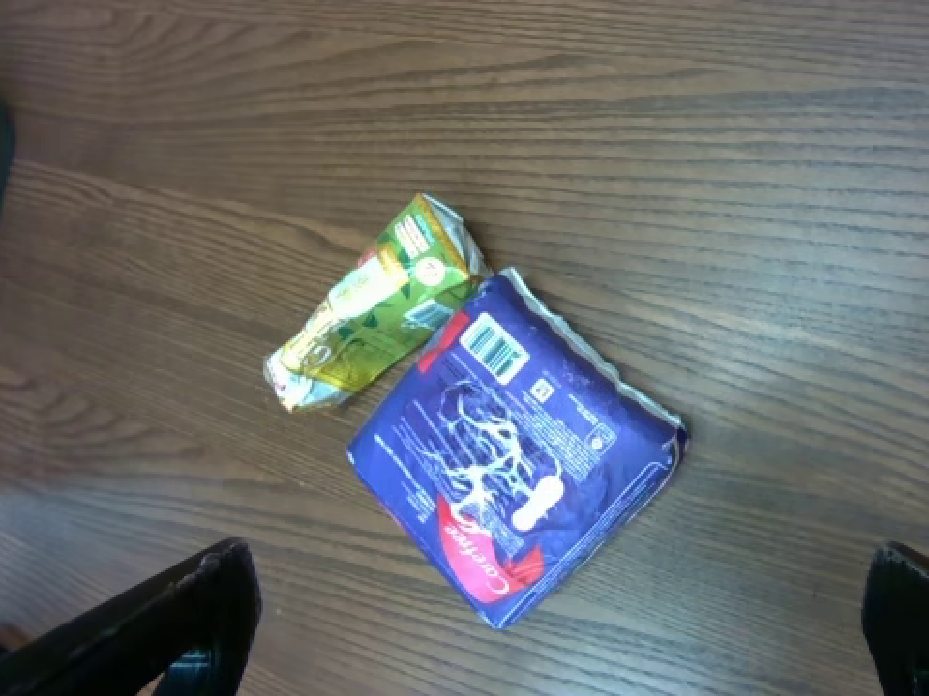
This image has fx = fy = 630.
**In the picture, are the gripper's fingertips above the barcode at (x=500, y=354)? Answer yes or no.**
no

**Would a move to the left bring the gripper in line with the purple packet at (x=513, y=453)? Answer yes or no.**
yes

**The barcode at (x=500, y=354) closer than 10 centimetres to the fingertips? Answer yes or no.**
no

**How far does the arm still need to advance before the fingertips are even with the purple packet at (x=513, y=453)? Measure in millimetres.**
165 millimetres

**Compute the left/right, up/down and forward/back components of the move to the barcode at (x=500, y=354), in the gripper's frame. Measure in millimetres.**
left by 28 millimetres / down by 53 millimetres / forward by 190 millimetres

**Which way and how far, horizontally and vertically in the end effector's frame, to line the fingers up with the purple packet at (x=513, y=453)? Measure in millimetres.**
left by 21 millimetres / down by 91 millimetres

